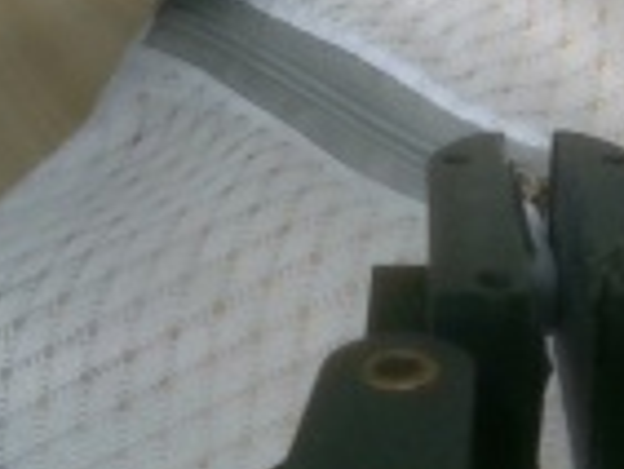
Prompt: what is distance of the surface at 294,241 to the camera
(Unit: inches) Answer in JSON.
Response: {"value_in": 6.1}

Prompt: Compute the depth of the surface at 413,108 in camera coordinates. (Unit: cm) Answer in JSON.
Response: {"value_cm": 15.1}

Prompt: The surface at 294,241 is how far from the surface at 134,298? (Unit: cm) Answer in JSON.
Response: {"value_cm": 2.6}

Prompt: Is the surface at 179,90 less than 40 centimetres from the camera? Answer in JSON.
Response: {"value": true}

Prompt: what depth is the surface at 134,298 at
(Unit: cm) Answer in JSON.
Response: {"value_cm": 15.7}

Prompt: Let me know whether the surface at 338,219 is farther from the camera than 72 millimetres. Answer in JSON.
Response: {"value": true}

